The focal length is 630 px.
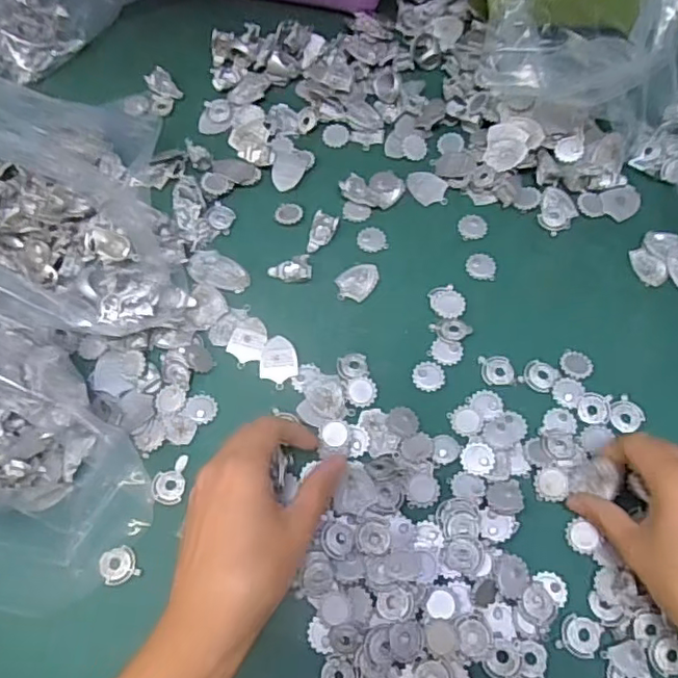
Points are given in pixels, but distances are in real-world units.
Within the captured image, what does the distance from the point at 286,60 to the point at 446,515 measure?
389mm

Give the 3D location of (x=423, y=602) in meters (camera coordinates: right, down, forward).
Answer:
(0.048, 0.151, 0.358)

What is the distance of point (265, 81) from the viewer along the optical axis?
20.97 inches

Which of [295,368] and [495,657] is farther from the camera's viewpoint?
[295,368]

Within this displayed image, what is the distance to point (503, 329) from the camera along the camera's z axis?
1.423 ft

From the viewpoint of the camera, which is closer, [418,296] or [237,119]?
[418,296]

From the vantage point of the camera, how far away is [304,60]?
531 millimetres

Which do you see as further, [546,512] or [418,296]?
[418,296]

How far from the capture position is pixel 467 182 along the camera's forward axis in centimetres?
48.2

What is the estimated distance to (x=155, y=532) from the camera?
38.5cm

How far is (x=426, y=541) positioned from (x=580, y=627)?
96mm

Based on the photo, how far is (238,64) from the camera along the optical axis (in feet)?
1.762

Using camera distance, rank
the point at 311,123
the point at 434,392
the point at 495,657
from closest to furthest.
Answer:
1. the point at 495,657
2. the point at 434,392
3. the point at 311,123

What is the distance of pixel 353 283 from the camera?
1.488ft

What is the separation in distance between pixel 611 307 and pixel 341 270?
193 millimetres

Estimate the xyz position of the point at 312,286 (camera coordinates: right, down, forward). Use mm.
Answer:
(-19, -38, 455)

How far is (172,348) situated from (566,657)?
30.5cm

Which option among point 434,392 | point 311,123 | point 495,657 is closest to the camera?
point 495,657

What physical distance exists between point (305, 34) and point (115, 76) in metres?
0.168

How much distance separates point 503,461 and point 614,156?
257 millimetres

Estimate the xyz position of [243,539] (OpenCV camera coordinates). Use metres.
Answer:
(-0.045, 0.096, 0.300)

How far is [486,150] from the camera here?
0.487 meters

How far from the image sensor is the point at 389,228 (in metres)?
0.473
